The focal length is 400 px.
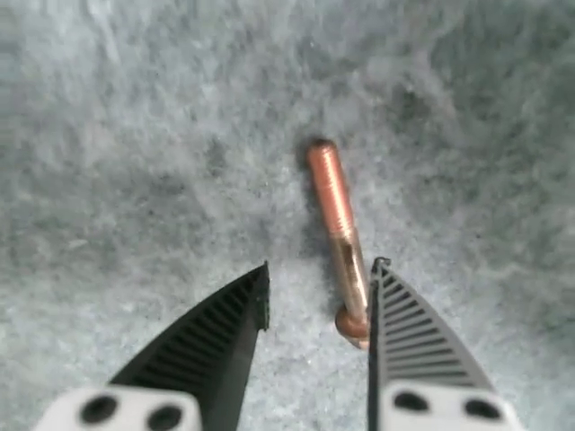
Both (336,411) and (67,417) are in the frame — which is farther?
(336,411)

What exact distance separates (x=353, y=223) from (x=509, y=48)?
0.213 ft

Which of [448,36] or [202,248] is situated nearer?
[448,36]

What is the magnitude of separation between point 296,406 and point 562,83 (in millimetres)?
159

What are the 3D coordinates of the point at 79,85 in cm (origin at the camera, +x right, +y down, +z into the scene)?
(-6.1, -3.8, 11.8)

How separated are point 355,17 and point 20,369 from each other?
195 millimetres

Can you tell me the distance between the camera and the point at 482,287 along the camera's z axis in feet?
0.481

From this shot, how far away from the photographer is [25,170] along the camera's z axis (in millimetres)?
132

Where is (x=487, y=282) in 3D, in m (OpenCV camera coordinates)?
(0.071, 0.024, 0.145)

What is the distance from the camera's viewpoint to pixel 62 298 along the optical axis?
0.518 feet

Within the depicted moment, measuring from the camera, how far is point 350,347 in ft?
0.536

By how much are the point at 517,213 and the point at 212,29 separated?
0.358 feet

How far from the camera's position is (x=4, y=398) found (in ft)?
0.621

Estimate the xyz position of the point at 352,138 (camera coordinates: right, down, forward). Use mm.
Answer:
(19, -23, 123)

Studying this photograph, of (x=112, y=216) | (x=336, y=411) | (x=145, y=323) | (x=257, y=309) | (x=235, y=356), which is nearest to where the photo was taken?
(x=235, y=356)

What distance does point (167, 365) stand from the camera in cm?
8.8

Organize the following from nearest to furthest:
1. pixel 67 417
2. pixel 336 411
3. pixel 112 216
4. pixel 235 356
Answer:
pixel 67 417
pixel 235 356
pixel 112 216
pixel 336 411

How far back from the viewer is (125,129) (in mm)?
124

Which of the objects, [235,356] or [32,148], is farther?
[32,148]

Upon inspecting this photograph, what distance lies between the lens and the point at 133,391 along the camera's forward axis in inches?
2.96

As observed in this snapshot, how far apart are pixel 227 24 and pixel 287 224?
0.208 feet

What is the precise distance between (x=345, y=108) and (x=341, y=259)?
4.9 centimetres

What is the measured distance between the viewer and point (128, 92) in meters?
0.119
